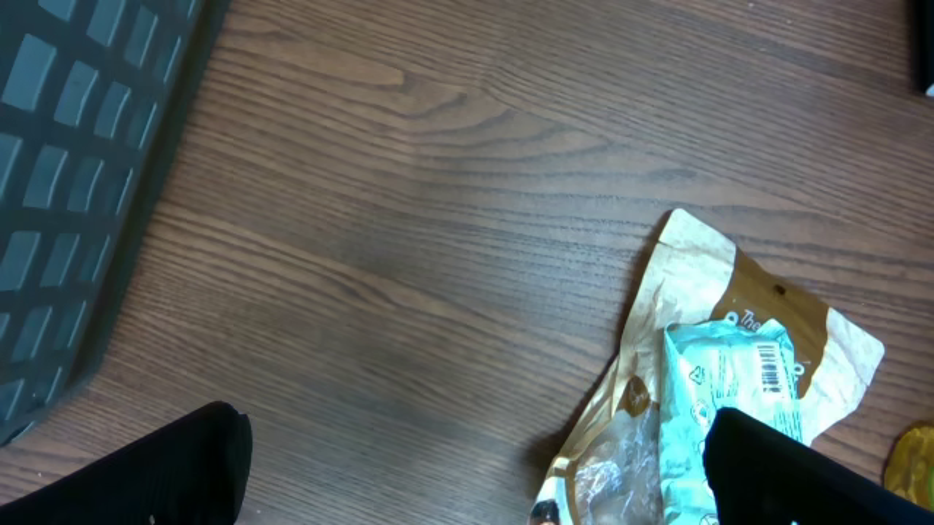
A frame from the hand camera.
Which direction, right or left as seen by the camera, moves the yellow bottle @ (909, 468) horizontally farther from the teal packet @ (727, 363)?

right

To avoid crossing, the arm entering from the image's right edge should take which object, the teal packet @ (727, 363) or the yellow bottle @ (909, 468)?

the yellow bottle

